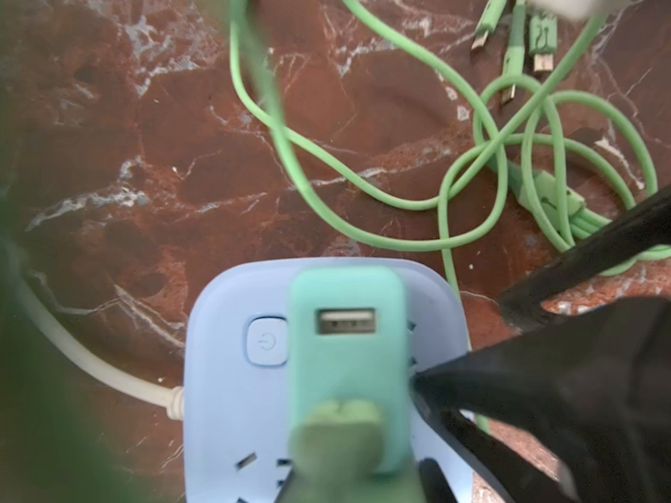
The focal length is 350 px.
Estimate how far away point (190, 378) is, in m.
0.120
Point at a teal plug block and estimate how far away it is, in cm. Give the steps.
Position in the image: (347, 317)
Edges: (289, 371), (408, 368)
Apparent size = sqrt((408 - 289)^2 + (371 - 368)^2) = 119 px
Real size: about 2.4 cm
Distance = focal length * real size / apparent size = 350 * 2.4 / 119 = 7.1 cm
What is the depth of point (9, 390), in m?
0.151
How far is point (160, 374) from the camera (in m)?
0.150
